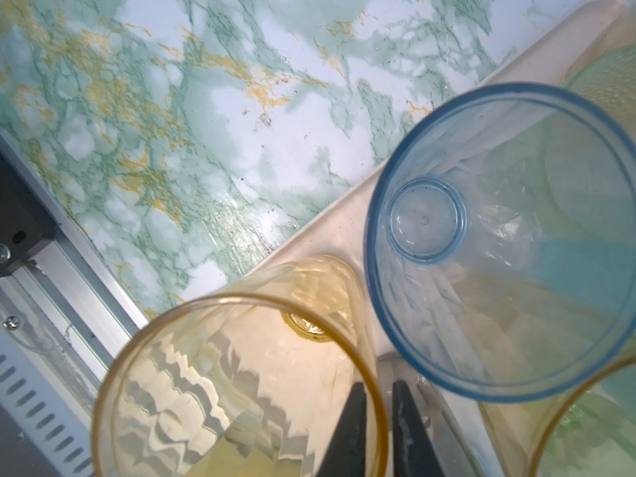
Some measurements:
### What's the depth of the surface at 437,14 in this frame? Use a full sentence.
The distance from the camera to the surface at 437,14 is 7.6 inches.

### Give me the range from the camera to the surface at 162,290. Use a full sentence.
The z-distance from the camera to the surface at 162,290 is 9.9 inches.

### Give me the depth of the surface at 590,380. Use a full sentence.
The surface at 590,380 has a depth from the camera of 2.8 inches.

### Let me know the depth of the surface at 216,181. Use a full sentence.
The picture puts the surface at 216,181 at a depth of 9.3 inches.

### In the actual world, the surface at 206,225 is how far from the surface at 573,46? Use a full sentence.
As the crow flies, the surface at 206,225 to the surface at 573,46 is 11.7 inches.

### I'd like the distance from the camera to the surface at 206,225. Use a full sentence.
The depth at the surface at 206,225 is 9.4 inches.

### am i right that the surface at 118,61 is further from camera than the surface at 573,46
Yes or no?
Yes

